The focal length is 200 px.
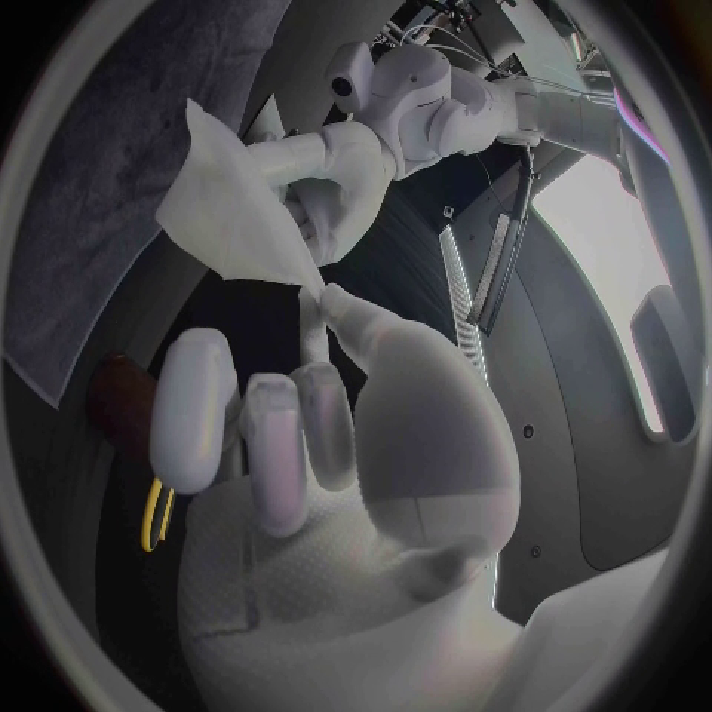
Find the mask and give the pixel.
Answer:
(238, 209)

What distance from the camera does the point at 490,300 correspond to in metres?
0.616

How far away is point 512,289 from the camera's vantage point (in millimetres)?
1423
